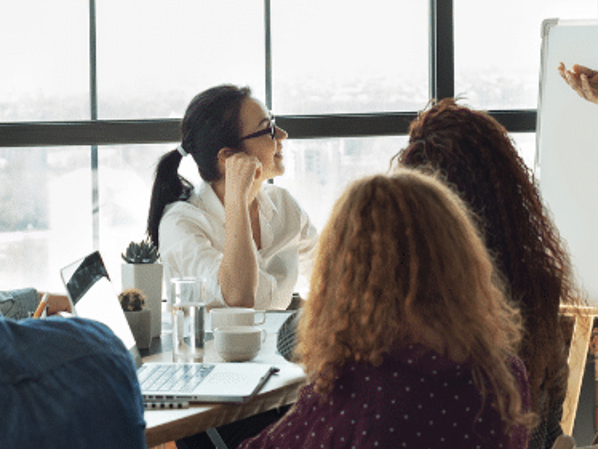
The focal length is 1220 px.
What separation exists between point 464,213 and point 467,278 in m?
0.12

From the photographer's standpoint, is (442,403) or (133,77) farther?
(133,77)

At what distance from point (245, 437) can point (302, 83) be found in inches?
60.2

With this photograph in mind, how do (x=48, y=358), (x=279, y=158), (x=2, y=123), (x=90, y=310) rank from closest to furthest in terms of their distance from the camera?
1. (x=48, y=358)
2. (x=90, y=310)
3. (x=279, y=158)
4. (x=2, y=123)

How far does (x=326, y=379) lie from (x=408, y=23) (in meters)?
2.59

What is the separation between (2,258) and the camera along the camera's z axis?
12.4 feet

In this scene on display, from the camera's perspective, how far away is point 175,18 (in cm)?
386

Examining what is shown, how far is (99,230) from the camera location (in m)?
3.83

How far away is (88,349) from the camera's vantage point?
1.23m

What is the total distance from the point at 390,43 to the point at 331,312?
8.15ft

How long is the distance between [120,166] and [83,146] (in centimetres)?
13

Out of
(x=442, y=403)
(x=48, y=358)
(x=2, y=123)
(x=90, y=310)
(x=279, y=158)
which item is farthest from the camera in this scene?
(x=2, y=123)

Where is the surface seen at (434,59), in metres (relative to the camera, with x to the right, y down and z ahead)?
(0.44, -0.53, 3.97)

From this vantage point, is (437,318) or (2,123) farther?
(2,123)

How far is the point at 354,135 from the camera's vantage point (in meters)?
3.93

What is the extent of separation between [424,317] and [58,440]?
561 mm

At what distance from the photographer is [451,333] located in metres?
1.54

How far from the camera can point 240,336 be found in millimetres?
2238

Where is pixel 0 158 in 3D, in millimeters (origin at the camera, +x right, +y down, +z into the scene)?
(-908, -199, 3770)

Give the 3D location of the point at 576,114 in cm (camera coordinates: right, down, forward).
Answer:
(77, -31, 336)

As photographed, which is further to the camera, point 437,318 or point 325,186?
point 325,186

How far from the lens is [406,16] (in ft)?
13.0

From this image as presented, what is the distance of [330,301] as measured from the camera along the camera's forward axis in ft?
5.24
